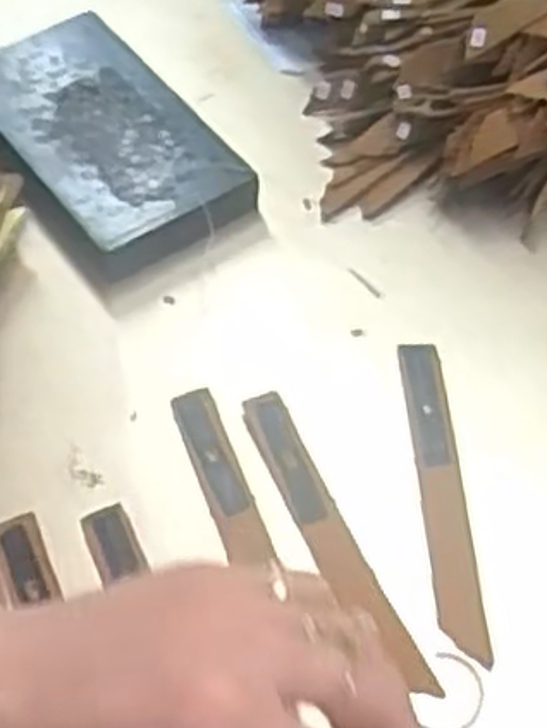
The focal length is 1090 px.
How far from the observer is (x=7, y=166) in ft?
1.654

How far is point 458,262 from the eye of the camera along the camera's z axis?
47.1 centimetres

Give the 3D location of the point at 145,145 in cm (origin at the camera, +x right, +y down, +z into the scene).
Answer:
(-5.8, -9.9, 48.9)

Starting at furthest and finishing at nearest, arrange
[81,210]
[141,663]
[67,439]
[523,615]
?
[81,210]
[67,439]
[523,615]
[141,663]

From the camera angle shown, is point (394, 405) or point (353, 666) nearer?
point (353, 666)

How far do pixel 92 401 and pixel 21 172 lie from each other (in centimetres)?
12.7

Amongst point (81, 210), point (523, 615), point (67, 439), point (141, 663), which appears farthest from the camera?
point (81, 210)

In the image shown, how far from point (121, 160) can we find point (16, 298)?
0.077 m

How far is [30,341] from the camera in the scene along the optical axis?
0.457m

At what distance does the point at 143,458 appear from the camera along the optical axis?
422 mm

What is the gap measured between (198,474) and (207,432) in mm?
18

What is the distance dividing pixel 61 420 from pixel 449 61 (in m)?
0.226

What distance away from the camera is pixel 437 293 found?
1.512 feet

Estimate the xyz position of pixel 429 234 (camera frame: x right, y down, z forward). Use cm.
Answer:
(6.9, -5.7, 47.9)

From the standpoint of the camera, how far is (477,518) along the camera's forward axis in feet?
1.318

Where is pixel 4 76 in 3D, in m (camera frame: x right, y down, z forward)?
(-0.130, -0.139, 0.523)

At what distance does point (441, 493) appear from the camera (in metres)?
0.406

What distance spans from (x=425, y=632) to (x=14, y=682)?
15.6cm

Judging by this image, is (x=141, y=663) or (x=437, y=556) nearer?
(x=141, y=663)

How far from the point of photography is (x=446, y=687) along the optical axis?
0.366 meters

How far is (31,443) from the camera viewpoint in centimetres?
42.5

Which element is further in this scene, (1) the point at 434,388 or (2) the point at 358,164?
(2) the point at 358,164

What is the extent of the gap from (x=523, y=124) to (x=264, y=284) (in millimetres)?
128
